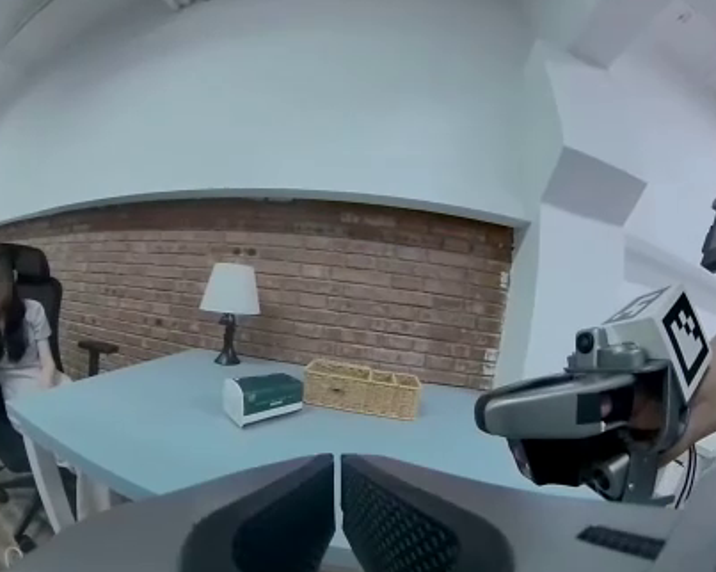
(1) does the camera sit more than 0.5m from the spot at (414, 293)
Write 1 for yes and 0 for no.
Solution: 1
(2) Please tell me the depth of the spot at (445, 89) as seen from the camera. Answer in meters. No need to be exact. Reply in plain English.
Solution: It's roughly 1.00m from the lens.
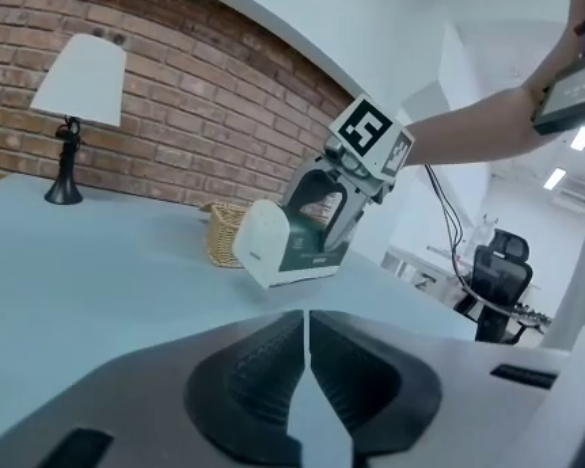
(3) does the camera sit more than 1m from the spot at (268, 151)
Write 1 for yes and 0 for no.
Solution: 0
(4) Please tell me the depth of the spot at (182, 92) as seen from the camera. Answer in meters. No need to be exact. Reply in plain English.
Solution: It's roughly 0.51m from the lens.
